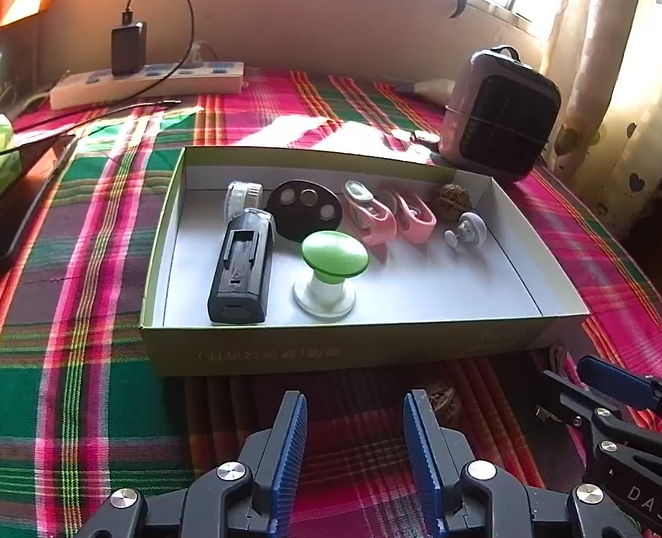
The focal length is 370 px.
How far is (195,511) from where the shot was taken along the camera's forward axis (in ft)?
0.197

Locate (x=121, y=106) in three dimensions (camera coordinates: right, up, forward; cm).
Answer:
(-24.4, 19.4, 34.4)

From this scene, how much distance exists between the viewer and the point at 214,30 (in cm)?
46.6

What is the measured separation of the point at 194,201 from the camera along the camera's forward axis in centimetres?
23.3

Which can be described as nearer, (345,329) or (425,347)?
(345,329)

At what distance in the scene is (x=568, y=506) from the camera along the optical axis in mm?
56

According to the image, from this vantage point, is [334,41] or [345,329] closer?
[345,329]

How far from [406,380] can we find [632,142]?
0.912 m

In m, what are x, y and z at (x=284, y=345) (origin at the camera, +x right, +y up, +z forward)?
(-0.019, -0.030, 0.141)

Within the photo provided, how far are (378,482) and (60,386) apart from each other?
0.151 metres

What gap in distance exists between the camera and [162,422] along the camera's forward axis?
132 mm

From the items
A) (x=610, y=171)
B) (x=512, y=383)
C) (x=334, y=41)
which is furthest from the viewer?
(x=610, y=171)

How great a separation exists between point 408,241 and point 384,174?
56 millimetres

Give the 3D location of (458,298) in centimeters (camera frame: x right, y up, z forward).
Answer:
(8.0, -1.7, 22.0)

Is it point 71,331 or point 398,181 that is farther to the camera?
point 398,181

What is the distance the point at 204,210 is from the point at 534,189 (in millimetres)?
381

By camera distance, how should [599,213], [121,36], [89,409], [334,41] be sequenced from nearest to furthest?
1. [89,409]
2. [121,36]
3. [334,41]
4. [599,213]

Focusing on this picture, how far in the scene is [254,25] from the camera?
477 millimetres

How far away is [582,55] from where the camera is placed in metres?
0.383

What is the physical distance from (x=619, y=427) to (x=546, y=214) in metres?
0.304

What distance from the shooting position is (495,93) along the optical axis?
30.0 cm

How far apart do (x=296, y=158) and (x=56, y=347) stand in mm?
189

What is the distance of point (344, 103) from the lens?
44.6 cm
